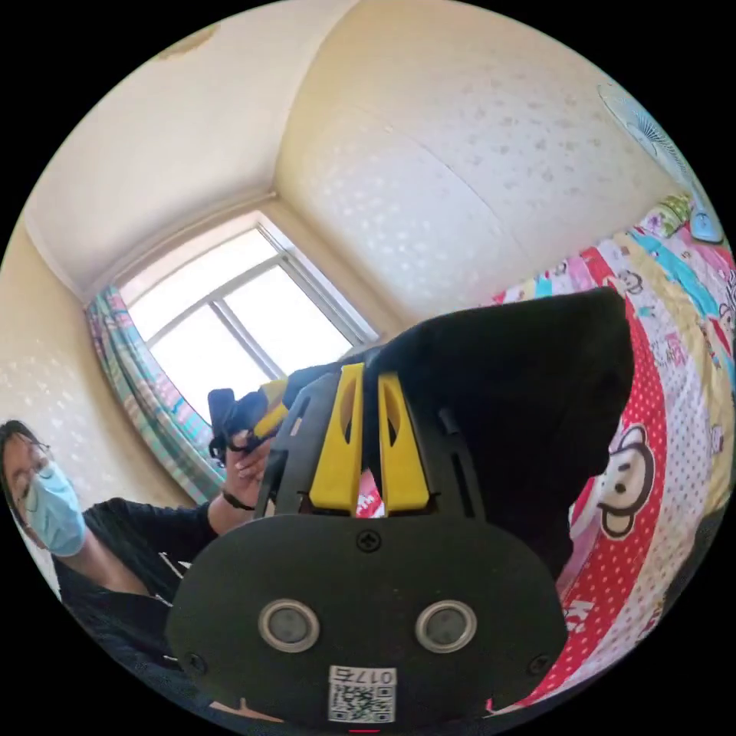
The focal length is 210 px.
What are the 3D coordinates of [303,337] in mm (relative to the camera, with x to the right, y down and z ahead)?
(-635, -362, 2001)

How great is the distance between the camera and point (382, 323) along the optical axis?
2115 millimetres

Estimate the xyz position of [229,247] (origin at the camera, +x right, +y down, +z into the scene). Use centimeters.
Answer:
(-156.1, -143.2, 185.3)

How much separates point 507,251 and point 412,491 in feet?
5.227

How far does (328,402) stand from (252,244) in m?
2.747

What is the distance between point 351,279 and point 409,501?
2.274m

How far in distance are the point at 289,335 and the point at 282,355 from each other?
0.212m

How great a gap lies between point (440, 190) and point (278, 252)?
1.763 m

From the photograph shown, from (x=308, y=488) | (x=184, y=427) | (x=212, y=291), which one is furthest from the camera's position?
(x=212, y=291)

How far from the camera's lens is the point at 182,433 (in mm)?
1112

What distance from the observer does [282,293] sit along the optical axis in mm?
2011

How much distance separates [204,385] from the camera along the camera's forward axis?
1.507 m

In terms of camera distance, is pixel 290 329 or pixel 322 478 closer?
pixel 322 478

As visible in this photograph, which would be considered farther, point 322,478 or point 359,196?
point 359,196

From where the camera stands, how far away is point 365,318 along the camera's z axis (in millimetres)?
2044

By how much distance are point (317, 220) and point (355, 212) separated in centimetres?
55.8

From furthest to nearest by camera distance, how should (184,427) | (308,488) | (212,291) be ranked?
(212,291)
(184,427)
(308,488)

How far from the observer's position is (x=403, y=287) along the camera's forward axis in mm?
1856

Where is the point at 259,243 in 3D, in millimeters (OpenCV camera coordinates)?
(-1262, -1519, 2016)

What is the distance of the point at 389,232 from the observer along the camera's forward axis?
1.544 m

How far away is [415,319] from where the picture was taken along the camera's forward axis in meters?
2.021

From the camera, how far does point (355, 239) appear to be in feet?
5.883

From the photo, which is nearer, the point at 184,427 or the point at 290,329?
the point at 184,427
